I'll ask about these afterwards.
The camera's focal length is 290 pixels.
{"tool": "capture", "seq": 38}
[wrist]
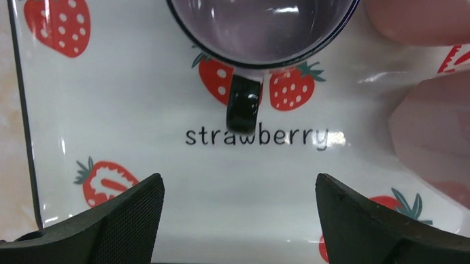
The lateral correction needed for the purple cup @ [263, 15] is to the right.
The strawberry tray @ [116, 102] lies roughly 5.2 inches from the fingertips.
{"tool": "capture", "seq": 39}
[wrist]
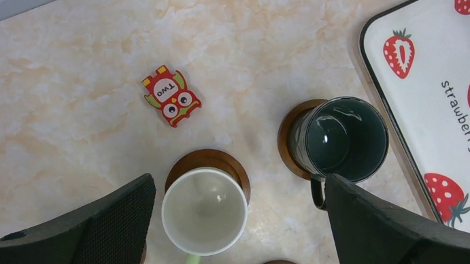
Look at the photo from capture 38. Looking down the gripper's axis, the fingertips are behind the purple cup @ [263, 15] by 4.6 inches.
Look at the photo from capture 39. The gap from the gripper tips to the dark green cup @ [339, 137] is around 10.8 inches.
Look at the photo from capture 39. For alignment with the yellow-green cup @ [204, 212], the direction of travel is left.
